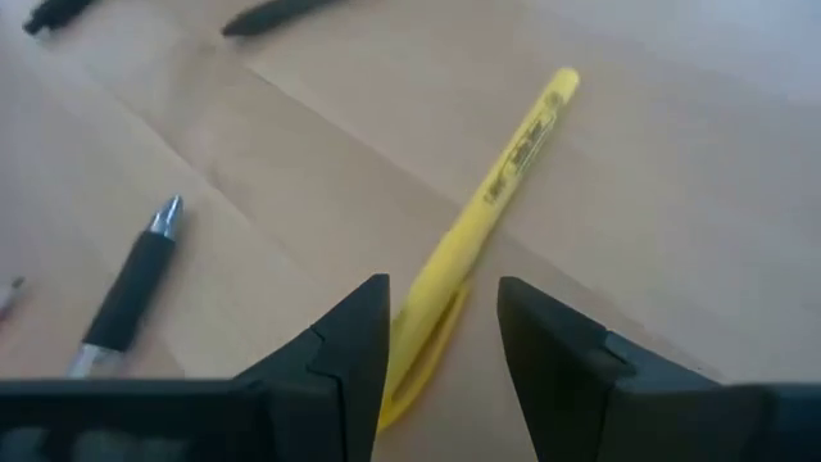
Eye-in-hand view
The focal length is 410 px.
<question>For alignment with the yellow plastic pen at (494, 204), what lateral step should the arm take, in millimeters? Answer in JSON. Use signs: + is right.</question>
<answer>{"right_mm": 15}</answer>
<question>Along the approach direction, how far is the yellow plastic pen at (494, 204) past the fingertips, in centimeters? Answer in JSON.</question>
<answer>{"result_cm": 2.7}</answer>
